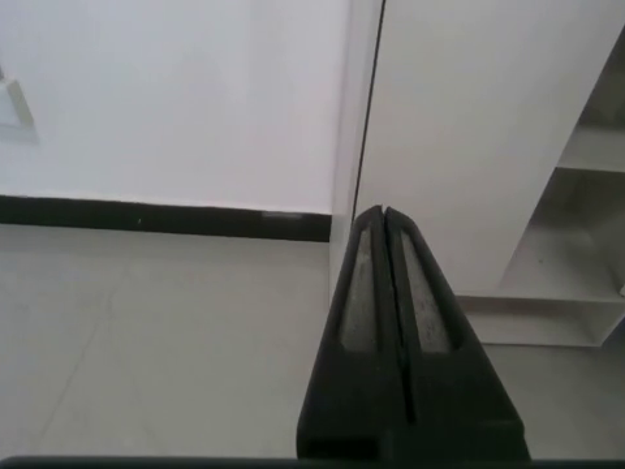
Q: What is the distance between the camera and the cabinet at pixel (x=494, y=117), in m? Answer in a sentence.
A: The cabinet at pixel (x=494, y=117) has a depth from the camera of 0.496 meters.
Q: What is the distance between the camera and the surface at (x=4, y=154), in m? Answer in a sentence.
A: The surface at (x=4, y=154) has a depth from the camera of 0.849 meters.
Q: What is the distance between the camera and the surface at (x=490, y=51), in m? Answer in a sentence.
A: The surface at (x=490, y=51) has a depth from the camera of 0.448 meters.
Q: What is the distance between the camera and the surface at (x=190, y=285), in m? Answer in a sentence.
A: The surface at (x=190, y=285) has a depth from the camera of 0.849 meters.
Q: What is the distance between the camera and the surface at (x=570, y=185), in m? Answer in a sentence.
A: The surface at (x=570, y=185) has a depth from the camera of 0.873 meters.
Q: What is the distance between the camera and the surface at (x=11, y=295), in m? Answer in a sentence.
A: The surface at (x=11, y=295) has a depth from the camera of 0.821 meters.
